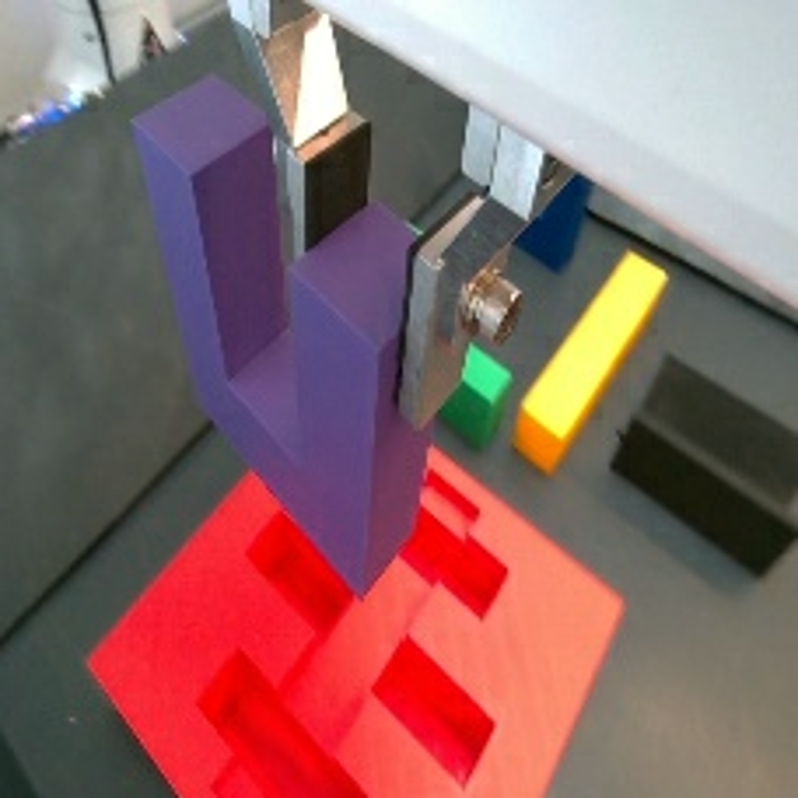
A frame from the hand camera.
Along its longest axis, the yellow bar located at <593, 358> measures 202 millimeters.
Seen from the camera, the red board located at <516, 754> lies at a depth of 293 millimeters.
Looking through the camera, the green block located at <481, 386> is about 428 millimeters away.
